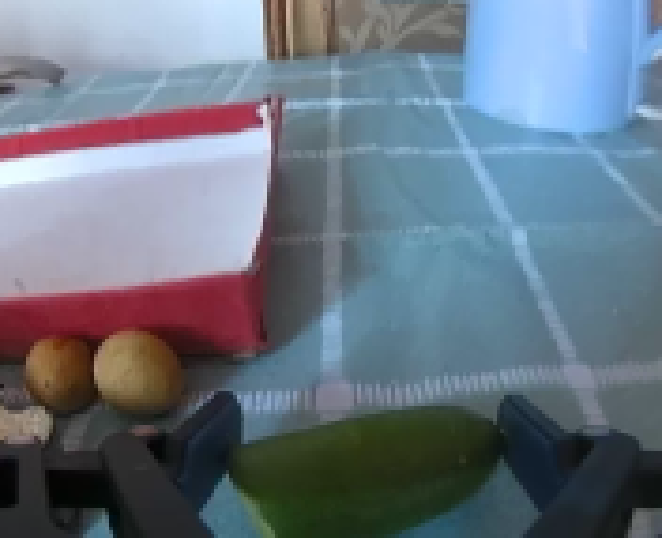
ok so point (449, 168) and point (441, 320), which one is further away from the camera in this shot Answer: point (449, 168)
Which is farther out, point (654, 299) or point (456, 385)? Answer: point (654, 299)
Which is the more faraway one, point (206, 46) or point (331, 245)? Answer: point (206, 46)
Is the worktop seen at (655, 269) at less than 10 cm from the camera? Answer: No
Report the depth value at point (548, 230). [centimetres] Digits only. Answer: 27.8
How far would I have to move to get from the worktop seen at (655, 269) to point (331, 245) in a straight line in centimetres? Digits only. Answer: 15.9
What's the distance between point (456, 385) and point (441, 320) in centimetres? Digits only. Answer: 3.6
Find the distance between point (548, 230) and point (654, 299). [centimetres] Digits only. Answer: 7.0
